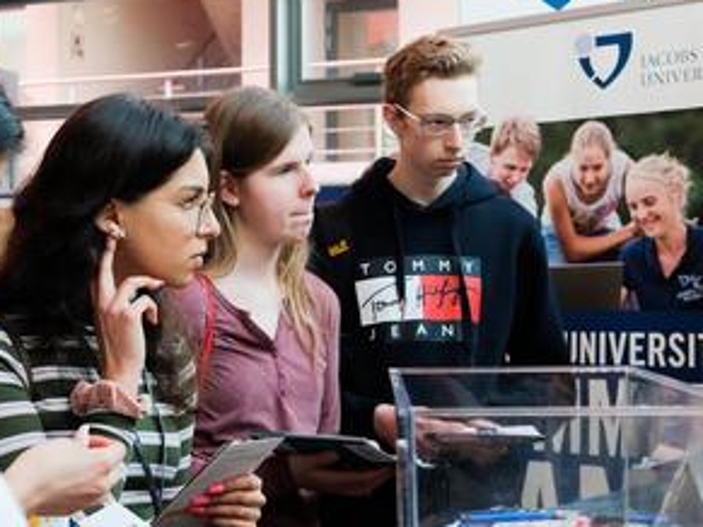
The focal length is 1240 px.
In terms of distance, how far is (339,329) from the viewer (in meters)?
2.70

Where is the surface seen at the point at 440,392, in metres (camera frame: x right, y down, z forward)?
(0.11, 0.15, 1.46)

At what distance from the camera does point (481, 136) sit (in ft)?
12.1

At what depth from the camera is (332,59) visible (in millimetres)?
4741

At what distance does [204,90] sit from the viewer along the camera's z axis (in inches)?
202

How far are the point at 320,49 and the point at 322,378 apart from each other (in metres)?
2.52

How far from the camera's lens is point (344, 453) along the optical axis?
2027 millimetres

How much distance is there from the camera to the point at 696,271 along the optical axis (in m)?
3.18

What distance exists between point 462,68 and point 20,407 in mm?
1639

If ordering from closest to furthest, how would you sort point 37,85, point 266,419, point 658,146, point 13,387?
point 13,387, point 266,419, point 658,146, point 37,85

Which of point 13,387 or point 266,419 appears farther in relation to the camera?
point 266,419

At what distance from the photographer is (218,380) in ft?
7.61

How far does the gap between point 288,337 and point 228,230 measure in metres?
0.25

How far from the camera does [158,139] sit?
6.06 feet

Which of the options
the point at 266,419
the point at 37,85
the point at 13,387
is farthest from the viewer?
the point at 37,85

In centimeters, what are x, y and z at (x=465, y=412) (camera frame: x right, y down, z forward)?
(13, 17, 138)

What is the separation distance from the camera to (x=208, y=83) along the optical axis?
512 centimetres

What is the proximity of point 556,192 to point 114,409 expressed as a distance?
2.00 metres

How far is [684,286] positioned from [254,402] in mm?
1386

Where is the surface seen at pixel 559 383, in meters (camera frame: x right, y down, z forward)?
(0.27, 0.15, 1.58)

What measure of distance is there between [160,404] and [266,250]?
714 mm
